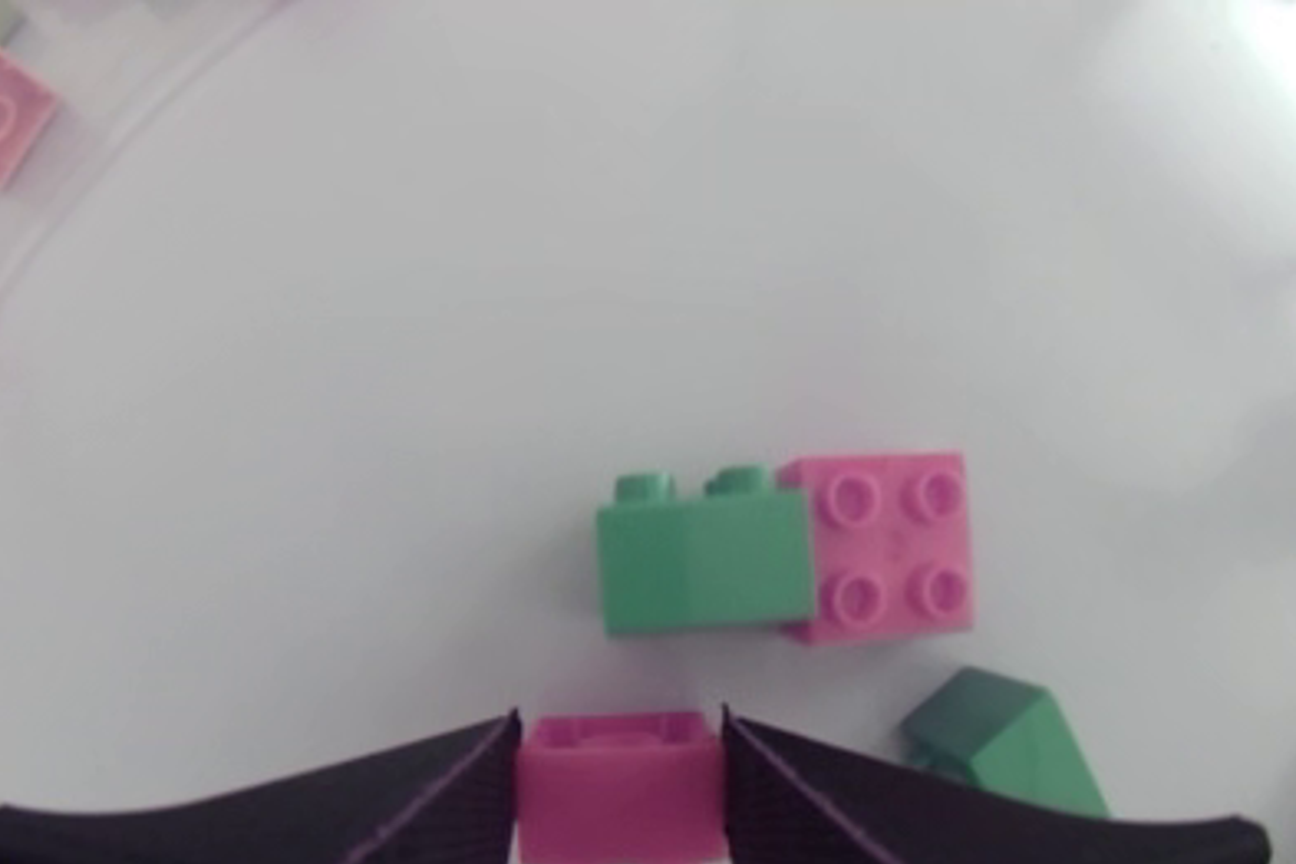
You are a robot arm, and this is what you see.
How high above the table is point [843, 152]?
about 0.0 cm
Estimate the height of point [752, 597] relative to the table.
about 3.1 cm
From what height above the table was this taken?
about 13.8 cm
